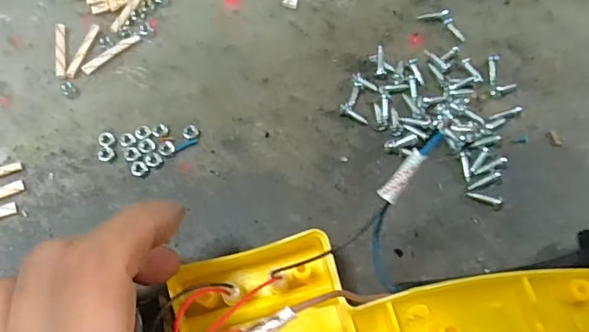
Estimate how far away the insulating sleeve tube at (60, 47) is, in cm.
23.8
